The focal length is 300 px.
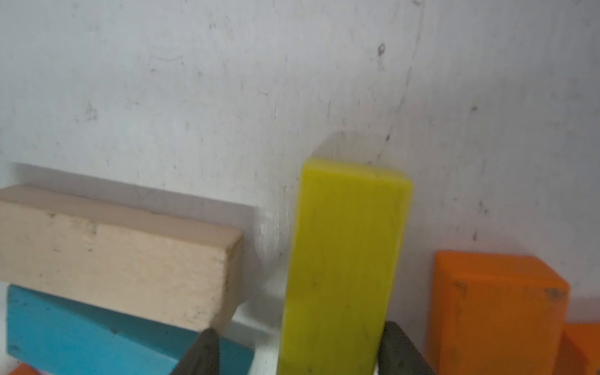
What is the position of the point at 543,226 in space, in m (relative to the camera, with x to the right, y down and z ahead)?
(0.065, 0.009, 0.089)

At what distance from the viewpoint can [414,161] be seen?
0.287ft

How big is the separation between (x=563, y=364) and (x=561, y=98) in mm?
71

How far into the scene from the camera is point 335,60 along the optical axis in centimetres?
8.2

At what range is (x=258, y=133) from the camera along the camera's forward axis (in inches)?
3.49

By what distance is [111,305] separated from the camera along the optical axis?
3.79 inches

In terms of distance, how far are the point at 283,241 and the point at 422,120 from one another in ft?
0.171

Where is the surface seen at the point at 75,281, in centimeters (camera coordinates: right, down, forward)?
(-7.4, 2.9, 9.5)

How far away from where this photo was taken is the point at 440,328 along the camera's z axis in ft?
0.299

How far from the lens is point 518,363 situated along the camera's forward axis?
0.291ft

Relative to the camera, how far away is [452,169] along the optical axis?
3.43 inches

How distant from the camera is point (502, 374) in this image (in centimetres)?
9.0

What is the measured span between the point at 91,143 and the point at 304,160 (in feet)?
0.234

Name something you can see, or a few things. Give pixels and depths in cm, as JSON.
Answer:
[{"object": "yellow block", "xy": [346, 264], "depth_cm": 8.5}, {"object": "wood block", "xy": [107, 254], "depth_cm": 9.2}]
